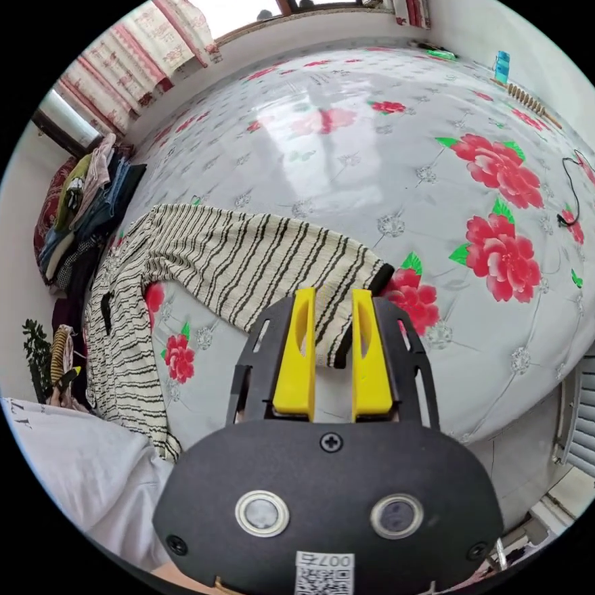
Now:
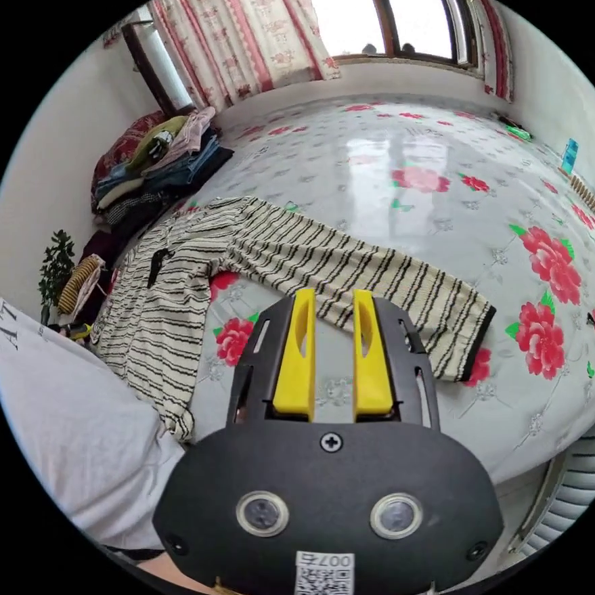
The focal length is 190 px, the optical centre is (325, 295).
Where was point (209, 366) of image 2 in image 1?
[169, 388]
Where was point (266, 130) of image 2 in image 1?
[173, 129]
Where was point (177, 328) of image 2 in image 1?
[136, 363]
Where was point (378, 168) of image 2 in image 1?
[278, 125]
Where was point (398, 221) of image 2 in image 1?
[300, 172]
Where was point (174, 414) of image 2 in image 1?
[160, 441]
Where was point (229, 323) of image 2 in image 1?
[169, 342]
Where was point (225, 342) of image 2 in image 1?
[171, 362]
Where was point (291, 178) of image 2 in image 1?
[194, 170]
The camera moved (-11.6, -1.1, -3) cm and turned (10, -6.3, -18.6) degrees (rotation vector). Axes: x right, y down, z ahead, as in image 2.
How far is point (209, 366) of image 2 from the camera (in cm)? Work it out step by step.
In image 1: (169, 388)
Lens distortion: too large to triangulate
Estimated depth ≈ 33.2 cm
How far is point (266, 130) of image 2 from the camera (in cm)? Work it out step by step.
In image 1: (173, 129)
Lens distortion: too large to triangulate
Estimated depth ≈ 110.9 cm
